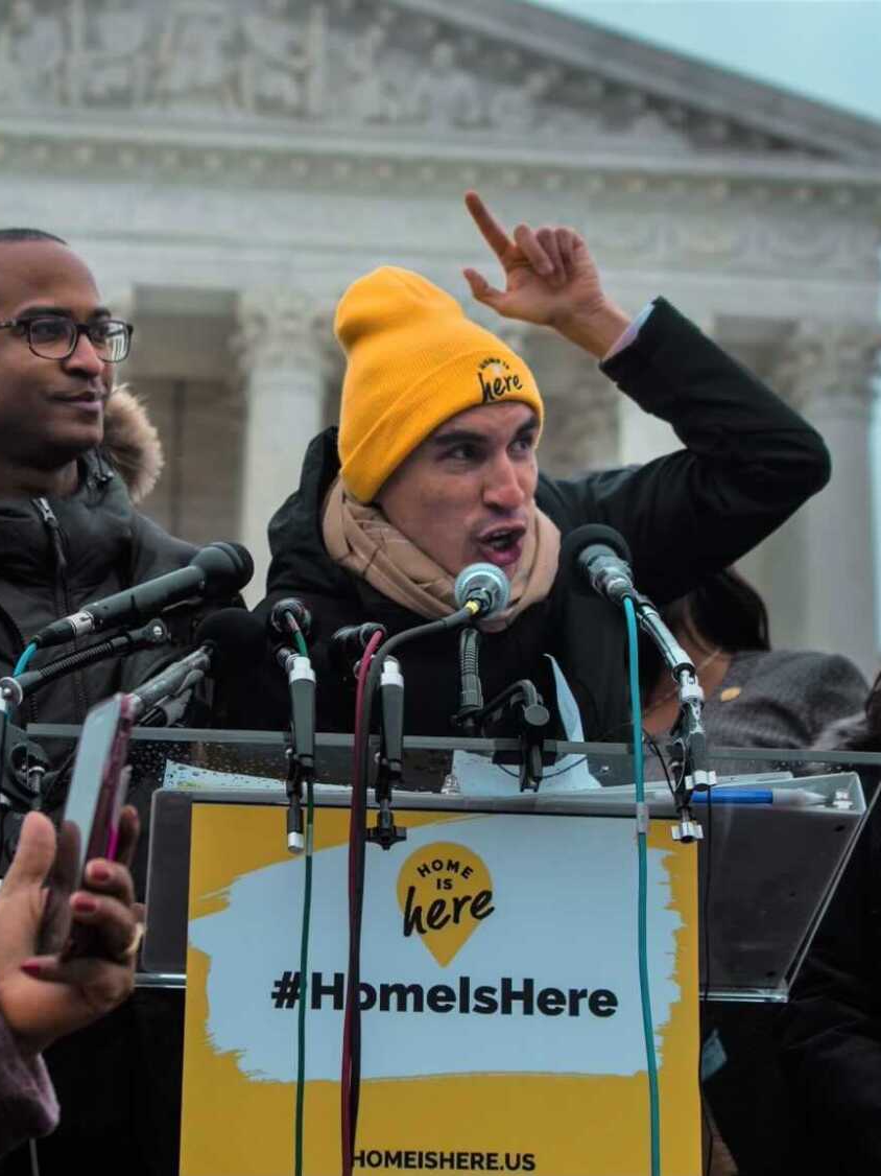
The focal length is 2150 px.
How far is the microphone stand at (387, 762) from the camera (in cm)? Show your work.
Opposite edges: (385, 656), (383, 848)
Physical size across the view ~ 23.5 cm
Apparent size = sqrt((385 - 383)**2 + (848 - 656)**2) = 192 px
Distance = focal length * physical size / apparent size = 2150 * 23.5 / 192 = 263.2 cm
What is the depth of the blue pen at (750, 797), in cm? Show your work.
Opposite edges: (692, 794), (825, 798)
Physical size across the view ~ 16.8 cm
Apparent size = sqrt((825 - 692)**2 + (798 - 794)**2) = 133 px
Distance = focal length * physical size / apparent size = 2150 * 16.8 / 133 = 271.6 cm
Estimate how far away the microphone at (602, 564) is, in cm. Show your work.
Opposite edges: (606, 524), (606, 599)
Physical size across the view ~ 10.8 cm
Apparent size = 599 - 524 = 75 px
Distance = focal length * physical size / apparent size = 2150 * 10.8 / 75 = 309.6 cm
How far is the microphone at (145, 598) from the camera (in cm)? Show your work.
Opposite edges: (31, 639), (253, 570)
Physical size across the view ~ 33.1 cm
Apparent size = sqrt((253 - 31)**2 + (639 - 570)**2) = 232 px
Distance = focal length * physical size / apparent size = 2150 * 33.1 / 232 = 306.7 cm
